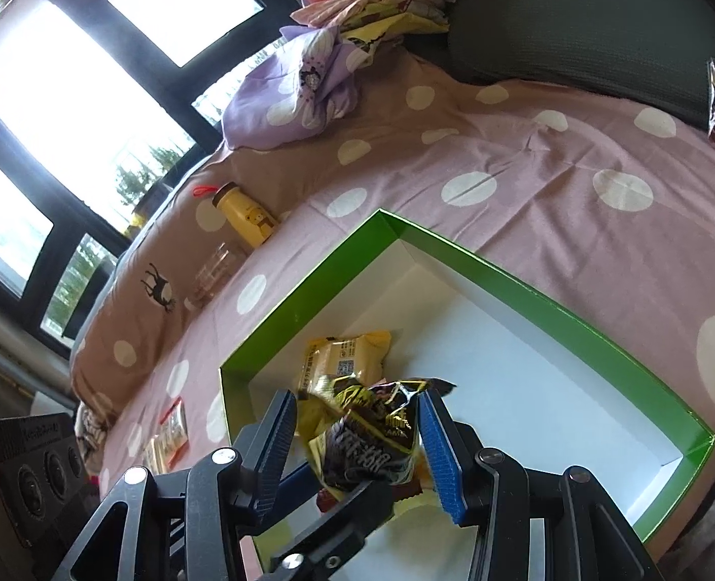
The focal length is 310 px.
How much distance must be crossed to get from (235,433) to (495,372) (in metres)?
0.185

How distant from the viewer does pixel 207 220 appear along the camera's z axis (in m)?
0.566

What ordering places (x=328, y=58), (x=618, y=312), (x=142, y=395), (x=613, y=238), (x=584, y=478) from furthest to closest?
(x=142, y=395), (x=328, y=58), (x=613, y=238), (x=618, y=312), (x=584, y=478)

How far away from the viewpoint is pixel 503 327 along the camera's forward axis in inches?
7.90

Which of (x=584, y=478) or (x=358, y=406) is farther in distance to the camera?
(x=358, y=406)

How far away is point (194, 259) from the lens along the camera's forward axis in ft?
1.892

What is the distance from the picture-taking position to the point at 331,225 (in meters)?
0.430

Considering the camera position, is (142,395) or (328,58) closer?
(328,58)

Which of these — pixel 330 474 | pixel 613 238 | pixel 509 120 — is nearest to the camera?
pixel 330 474

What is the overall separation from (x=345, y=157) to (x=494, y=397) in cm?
52.4

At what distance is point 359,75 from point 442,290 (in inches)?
20.06

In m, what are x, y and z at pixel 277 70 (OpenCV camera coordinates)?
(-0.168, -0.472, 0.531)

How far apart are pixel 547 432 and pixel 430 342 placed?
0.112 metres

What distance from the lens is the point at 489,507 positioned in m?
0.059

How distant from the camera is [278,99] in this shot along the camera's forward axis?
48.5 centimetres

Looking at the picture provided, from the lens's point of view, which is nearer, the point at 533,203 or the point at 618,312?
the point at 618,312

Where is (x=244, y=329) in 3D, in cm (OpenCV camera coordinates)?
(-15.5, 5.2, 40.7)

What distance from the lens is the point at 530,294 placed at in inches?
5.20

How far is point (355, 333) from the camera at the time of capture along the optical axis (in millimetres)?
280

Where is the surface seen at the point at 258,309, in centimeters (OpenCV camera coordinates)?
(-13.5, 2.4, 41.4)

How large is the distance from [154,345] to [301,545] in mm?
694

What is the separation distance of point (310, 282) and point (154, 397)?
0.457m

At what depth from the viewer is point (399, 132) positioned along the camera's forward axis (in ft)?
1.751
